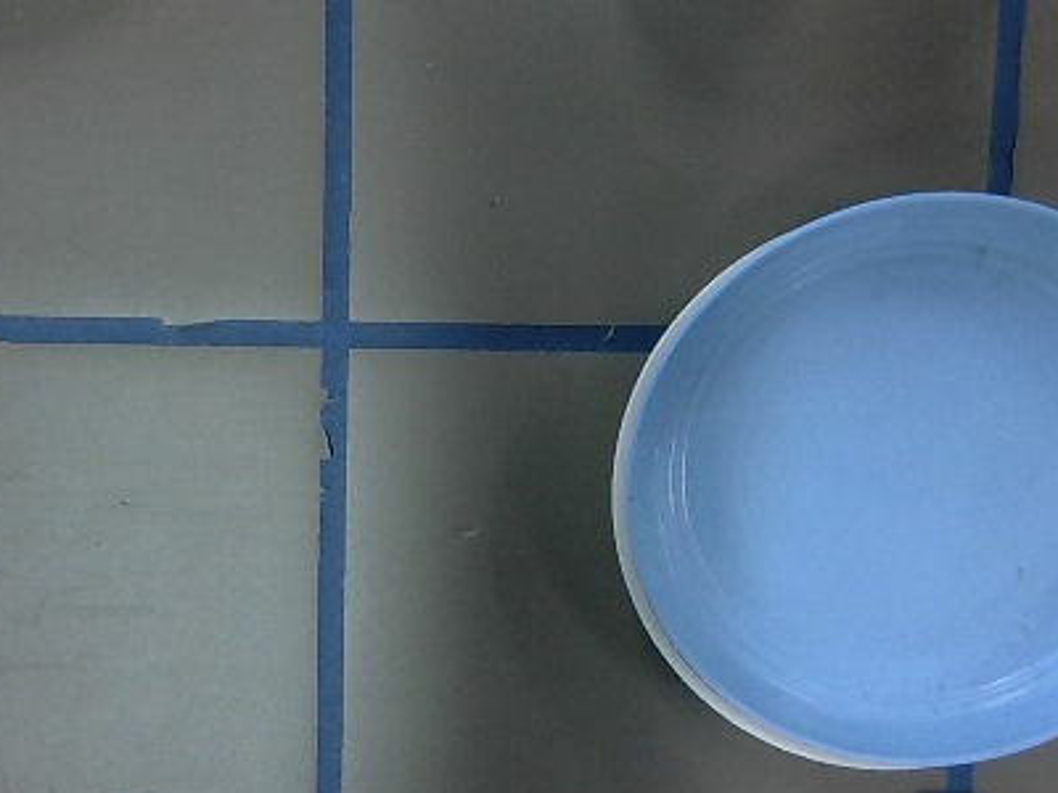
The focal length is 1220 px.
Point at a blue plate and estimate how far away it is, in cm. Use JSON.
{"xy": [929, 466], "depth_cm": 45.1}
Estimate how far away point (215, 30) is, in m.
0.442
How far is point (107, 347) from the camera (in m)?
0.453
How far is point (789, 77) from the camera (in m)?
0.443
